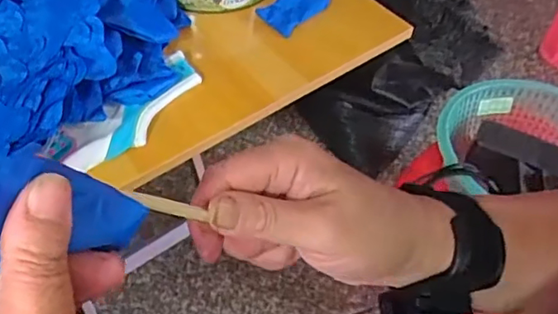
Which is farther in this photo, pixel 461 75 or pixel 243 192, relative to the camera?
pixel 461 75

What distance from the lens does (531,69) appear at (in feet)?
4.36

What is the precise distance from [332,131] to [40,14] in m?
0.68

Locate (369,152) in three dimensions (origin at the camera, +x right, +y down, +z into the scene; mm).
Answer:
(165, -14, 1121)

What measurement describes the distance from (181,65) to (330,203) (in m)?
0.34

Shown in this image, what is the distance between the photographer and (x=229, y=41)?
62.8cm

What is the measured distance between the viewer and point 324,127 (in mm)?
1092

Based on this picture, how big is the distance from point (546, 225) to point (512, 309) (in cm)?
5.2

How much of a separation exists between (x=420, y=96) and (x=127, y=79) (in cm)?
75.0

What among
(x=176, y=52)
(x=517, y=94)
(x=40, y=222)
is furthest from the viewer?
(x=517, y=94)

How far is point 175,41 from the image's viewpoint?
0.59 m

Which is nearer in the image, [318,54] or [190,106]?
[190,106]

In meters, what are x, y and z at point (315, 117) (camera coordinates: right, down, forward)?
(0.062, -0.078, 1.081)

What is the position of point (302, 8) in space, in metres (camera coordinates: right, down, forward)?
(0.025, -0.173, 0.641)

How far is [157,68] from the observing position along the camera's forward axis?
557 mm

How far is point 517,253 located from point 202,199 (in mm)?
180

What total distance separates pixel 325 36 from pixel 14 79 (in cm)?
34.9

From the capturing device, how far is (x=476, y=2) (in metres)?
1.42

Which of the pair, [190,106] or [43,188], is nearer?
[43,188]

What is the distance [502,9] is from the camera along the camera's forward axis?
4.625ft

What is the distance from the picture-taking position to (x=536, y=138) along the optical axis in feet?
2.71

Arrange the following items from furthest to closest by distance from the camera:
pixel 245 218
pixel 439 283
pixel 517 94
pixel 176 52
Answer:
pixel 517 94, pixel 176 52, pixel 439 283, pixel 245 218

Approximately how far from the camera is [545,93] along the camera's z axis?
2.691 feet
